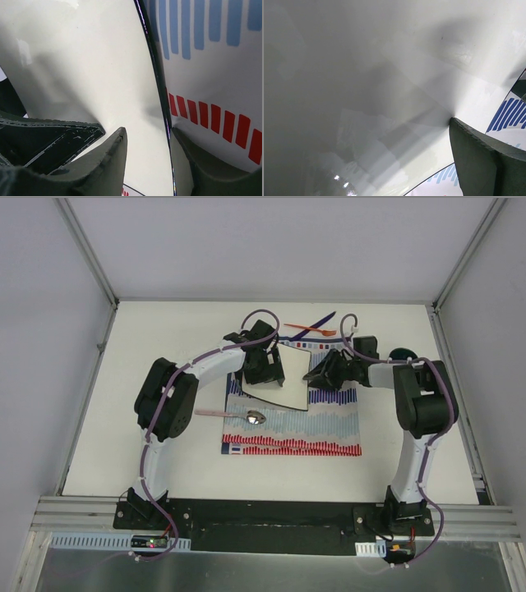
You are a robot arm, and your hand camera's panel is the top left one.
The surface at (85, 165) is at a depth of 81mm.
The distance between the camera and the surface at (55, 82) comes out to 232mm.
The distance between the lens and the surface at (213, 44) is 87mm.
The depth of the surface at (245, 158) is 96mm.
